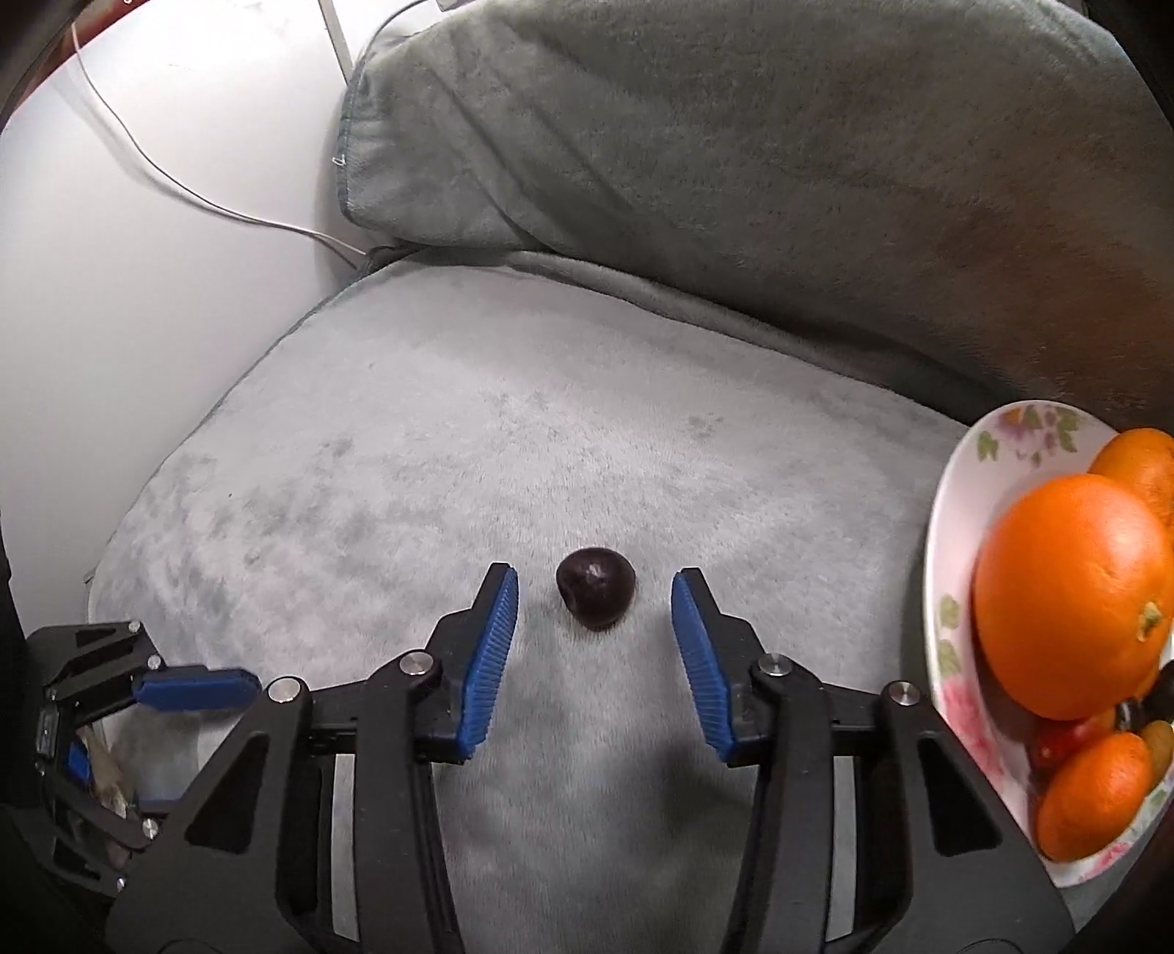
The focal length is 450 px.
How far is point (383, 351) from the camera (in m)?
0.258
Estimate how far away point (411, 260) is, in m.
0.330
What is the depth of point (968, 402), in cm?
14.4
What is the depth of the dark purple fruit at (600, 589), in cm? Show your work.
Actual span ~ 2.4 cm
Edge pixels: (577, 550), (618, 619)
Apparent span = sqrt((618 - 577)**2 + (619 - 550)**2) = 80 px
Distance = focal length * actual span / apparent span = 450 * 2.4 / 80 = 13.5 cm
